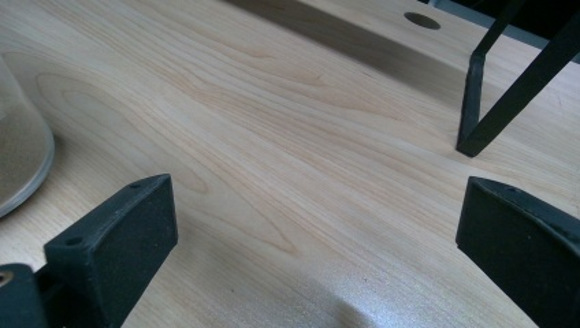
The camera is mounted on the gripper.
The camera is separated from the surface at (312, 260) by 151 mm.
The camera sees the surface at (270, 78) at a depth of 257 mm.
Looking at the surface at (484, 43) and the surface at (156, 53), the camera sits closer to the surface at (156, 53).
Looking through the camera, the surface at (249, 213) is about 162 mm away.
The surface at (412, 204) lies at roughly 190 mm from the camera.
A string stretched from the surface at (249, 213) to the surface at (484, 43) would measure 371 mm.
